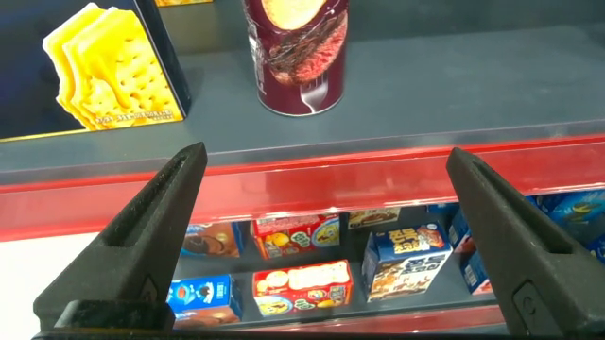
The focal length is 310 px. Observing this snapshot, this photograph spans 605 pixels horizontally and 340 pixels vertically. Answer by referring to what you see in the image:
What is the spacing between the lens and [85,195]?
0.20 metres

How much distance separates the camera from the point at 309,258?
567 millimetres

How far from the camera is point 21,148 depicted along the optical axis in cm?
21.1

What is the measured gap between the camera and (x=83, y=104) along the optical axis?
20.2 cm

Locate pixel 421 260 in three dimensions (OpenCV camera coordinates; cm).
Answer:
(16.1, 11.8, 41.9)

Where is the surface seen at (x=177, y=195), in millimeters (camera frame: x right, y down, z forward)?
(-40, 7, 98)

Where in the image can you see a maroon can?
(298, 52)

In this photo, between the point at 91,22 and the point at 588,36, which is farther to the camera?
the point at 588,36

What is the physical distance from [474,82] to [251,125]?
0.17m

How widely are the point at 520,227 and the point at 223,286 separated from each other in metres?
0.44

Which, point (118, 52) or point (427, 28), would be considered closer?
point (118, 52)

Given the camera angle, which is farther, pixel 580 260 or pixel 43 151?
pixel 43 151

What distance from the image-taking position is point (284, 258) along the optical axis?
57.1 centimetres

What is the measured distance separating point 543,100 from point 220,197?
23.5cm

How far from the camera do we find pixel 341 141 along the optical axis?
0.20 m

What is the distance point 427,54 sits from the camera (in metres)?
0.26

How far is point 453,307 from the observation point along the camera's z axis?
0.51 meters

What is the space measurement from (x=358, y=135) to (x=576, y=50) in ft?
0.71
